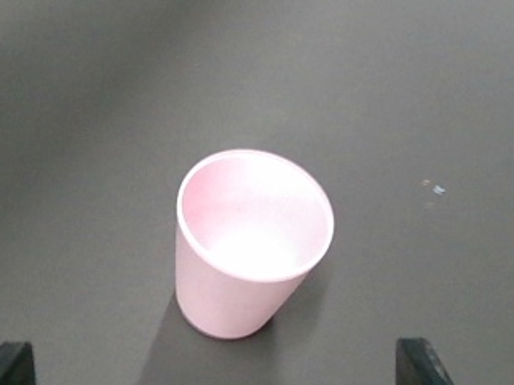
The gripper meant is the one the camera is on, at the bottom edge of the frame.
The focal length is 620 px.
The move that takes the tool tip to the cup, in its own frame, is 0.9 centimeters to the right, 1.0 centimeters up and 17.9 centimeters forward.
